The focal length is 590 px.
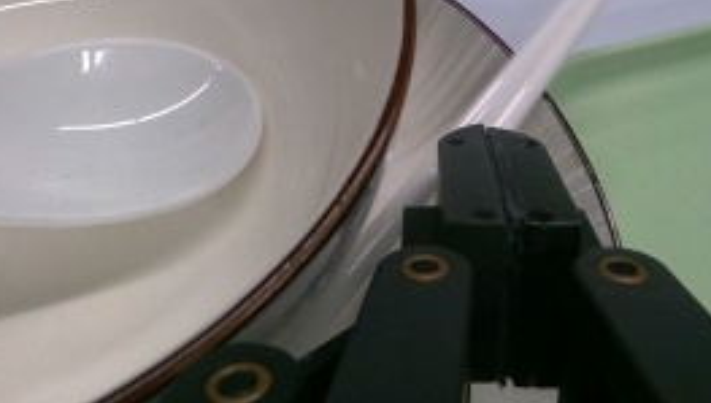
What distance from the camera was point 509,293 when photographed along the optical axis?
0.08 meters

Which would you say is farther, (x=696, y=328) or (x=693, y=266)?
(x=693, y=266)

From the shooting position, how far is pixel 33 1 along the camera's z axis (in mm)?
174

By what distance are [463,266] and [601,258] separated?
0.059 ft

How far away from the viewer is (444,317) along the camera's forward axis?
0.06 meters

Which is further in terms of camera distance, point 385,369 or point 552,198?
point 552,198

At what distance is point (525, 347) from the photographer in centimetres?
8.0

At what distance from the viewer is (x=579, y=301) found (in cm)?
6.9

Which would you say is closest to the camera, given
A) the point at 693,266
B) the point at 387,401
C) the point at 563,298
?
the point at 387,401

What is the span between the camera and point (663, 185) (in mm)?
153

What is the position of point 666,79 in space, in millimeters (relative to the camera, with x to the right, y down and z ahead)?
(96, -37, 169)

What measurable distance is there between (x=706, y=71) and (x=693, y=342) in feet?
0.48

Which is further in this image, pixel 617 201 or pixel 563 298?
pixel 617 201

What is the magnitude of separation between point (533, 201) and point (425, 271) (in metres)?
0.02

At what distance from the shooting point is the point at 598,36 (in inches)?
6.87

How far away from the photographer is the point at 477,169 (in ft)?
0.29

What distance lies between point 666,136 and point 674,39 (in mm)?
39

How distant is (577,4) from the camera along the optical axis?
0.587 feet

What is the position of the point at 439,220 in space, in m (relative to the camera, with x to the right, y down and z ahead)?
(0.012, 0.003, 0.082)

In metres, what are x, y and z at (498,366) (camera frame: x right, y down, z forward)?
(0.020, 0.023, 0.082)

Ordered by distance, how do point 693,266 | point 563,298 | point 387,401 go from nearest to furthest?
point 387,401
point 563,298
point 693,266

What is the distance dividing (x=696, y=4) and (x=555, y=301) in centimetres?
16.4
